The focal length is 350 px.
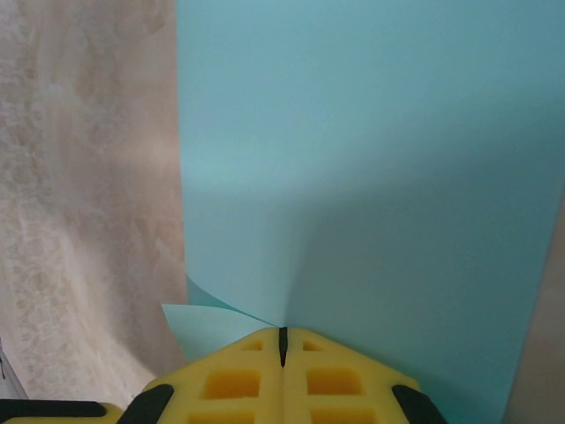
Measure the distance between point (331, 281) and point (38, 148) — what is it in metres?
0.23

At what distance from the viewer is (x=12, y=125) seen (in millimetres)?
261

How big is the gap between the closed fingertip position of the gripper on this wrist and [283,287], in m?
0.02

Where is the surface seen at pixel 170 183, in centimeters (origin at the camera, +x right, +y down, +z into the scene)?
(-4.0, -1.2, 12.4)

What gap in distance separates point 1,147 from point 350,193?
348 mm

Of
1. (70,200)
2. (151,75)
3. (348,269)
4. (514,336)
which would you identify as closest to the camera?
(514,336)

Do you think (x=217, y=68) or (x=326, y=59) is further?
(x=217, y=68)

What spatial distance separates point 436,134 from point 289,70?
38 millimetres

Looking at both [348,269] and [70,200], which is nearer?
[348,269]

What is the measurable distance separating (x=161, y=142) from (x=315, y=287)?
7.7cm

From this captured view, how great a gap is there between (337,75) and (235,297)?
0.232 ft

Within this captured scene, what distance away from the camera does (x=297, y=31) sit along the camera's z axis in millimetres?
78

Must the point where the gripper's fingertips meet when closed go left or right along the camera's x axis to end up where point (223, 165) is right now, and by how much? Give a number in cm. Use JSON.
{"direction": "left", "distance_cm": 1.8}

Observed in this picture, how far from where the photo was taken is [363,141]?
72 mm

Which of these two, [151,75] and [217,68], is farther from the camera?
[151,75]

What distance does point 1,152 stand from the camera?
0.997 feet

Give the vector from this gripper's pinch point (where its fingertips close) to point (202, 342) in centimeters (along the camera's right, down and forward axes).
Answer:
(-2.9, 1.0, 3.0)

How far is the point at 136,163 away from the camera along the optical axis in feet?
0.46

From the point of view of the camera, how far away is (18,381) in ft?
1.49

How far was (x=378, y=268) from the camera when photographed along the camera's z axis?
7.4 cm

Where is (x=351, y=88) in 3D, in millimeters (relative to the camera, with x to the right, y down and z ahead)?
(14, -26, 72)

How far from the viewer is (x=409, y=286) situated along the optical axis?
0.07 metres

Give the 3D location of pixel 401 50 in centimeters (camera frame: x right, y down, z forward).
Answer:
(2.2, -3.1, 6.4)

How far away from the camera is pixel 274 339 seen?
0.271 feet

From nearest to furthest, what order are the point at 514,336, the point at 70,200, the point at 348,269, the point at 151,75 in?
the point at 514,336, the point at 348,269, the point at 151,75, the point at 70,200

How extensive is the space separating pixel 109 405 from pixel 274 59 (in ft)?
0.40

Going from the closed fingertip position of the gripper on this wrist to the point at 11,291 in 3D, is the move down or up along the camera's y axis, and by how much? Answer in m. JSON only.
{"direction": "down", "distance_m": 0.049}
